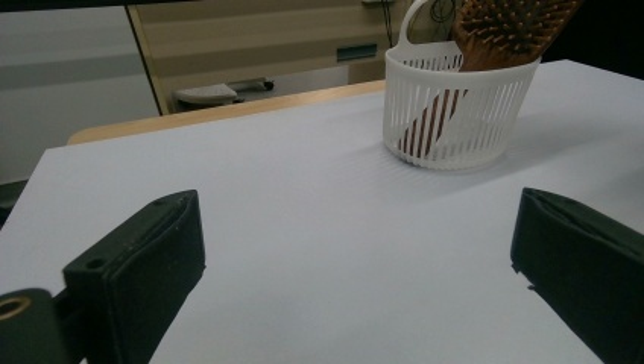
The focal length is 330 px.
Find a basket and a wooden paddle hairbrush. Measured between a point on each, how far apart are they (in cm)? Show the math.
Basket: pixel (450, 109), depth ≈ 27.0 cm
Wooden paddle hairbrush: pixel (506, 31), depth ≈ 26.8 cm
Gap across the image ≈ 7.9 cm
Depth gap = 27.0 - 26.8 = 0.2 cm
Distance = √(gap across the image² + depth gap²) = √(7.9² + 0.2²) = 7.9 cm
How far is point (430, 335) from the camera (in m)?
0.178
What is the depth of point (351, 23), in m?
1.458
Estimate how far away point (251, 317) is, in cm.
18.9
